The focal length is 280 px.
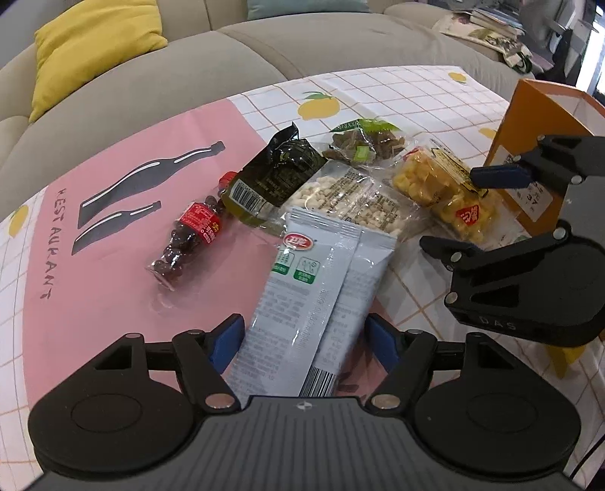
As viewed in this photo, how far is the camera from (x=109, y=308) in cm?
17.0

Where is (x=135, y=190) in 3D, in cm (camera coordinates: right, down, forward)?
(-16.8, -6.1, 23.9)

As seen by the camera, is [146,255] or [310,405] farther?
[146,255]

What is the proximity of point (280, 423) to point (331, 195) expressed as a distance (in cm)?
15.8

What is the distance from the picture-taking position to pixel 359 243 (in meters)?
0.156

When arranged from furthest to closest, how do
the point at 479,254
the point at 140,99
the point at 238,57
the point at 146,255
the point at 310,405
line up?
the point at 238,57
the point at 140,99
the point at 146,255
the point at 479,254
the point at 310,405

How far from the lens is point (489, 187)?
17.4 cm

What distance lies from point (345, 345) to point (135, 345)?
98 millimetres

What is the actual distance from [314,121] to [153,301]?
24.4 centimetres

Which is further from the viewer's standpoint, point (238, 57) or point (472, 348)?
point (238, 57)

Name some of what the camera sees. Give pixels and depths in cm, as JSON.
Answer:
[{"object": "grey packet", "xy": [302, 302], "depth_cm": 14.7}]

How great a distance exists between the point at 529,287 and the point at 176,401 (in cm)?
13.2

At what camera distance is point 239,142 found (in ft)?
0.888

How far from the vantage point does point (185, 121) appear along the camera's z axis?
1.018 feet

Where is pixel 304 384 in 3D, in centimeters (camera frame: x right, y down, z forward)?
(0.0, 6.6, 13.2)

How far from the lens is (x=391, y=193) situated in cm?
19.1

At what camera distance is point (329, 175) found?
0.203 metres

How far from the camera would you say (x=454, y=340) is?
0.510ft
